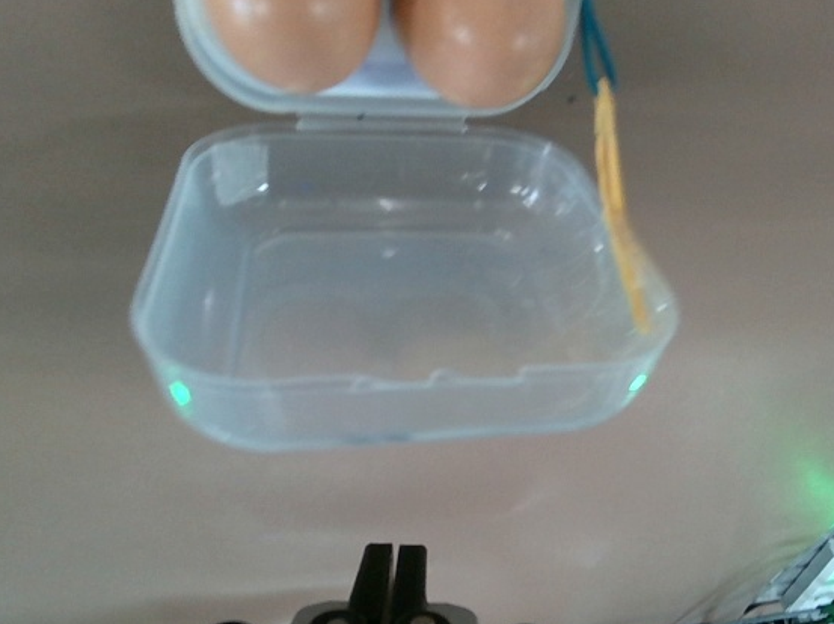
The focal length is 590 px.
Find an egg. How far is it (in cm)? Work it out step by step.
Location: (302, 42)
Opposite edges: (222, 42), (371, 42)
Apparent size = 371 - 222 = 149 px
Actual size ≈ 3.6 cm
Distance from the camera = focal length × actual size / apparent size = 590 × 3.6 / 149 = 14.3 cm
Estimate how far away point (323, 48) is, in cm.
13.8
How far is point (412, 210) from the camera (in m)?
0.23
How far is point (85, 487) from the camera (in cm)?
32.4
